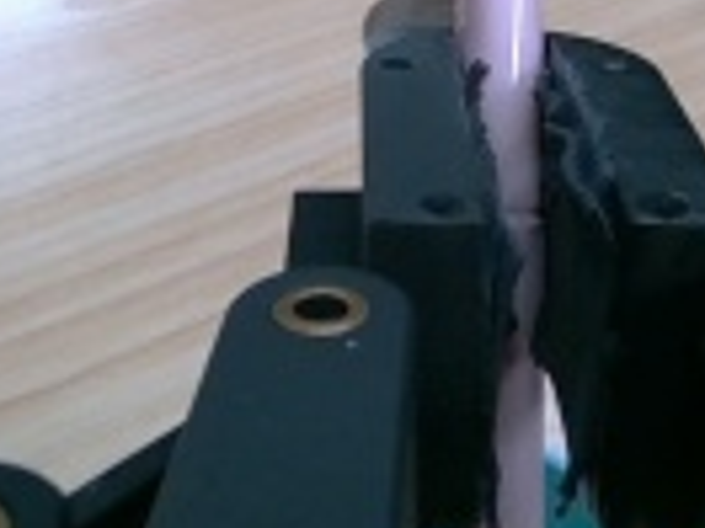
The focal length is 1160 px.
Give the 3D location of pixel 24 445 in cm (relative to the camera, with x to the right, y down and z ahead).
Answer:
(-7.1, 3.9, 26.1)

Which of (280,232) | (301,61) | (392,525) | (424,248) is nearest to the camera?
(392,525)

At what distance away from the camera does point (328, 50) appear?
0.344 m

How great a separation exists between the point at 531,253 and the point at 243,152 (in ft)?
0.741

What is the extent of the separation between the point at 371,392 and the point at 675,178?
0.099 feet

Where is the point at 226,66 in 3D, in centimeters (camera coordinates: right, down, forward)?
(-3.6, -5.7, 33.3)

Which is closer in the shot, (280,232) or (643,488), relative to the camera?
(643,488)

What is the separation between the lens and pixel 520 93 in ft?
0.328

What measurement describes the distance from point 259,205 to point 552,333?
219 millimetres

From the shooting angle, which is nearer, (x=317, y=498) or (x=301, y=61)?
(x=317, y=498)

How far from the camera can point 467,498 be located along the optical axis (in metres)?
0.084

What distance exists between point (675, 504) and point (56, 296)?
0.717 ft

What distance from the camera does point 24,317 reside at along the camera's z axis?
0.910 feet

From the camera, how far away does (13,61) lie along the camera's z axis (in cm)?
32.1

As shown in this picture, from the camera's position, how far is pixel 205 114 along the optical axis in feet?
1.054

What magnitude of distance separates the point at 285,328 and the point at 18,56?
27.2cm

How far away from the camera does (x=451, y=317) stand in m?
0.080

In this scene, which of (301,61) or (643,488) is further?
(301,61)

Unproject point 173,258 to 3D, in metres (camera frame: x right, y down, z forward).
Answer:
(-0.044, -0.002, 0.294)

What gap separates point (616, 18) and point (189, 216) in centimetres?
16.3

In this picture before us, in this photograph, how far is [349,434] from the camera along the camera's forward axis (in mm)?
64

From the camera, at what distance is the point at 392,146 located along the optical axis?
0.088m

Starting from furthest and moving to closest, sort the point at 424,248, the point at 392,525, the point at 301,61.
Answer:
1. the point at 301,61
2. the point at 424,248
3. the point at 392,525
